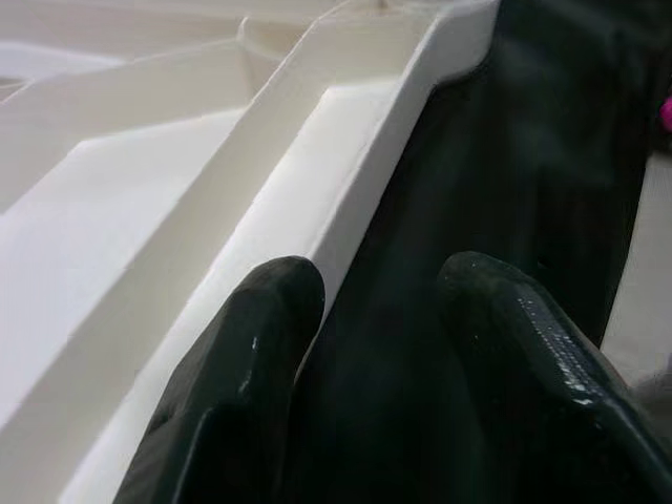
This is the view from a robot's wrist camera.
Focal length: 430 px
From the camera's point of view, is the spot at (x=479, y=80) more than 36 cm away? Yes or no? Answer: no
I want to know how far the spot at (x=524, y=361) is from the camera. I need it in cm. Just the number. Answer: 6.3
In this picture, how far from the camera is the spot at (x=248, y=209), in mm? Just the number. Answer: 159
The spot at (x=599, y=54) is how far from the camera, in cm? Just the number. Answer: 19.2
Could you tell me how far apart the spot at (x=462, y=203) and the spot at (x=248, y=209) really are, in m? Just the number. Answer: 0.077
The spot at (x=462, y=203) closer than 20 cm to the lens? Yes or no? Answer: yes
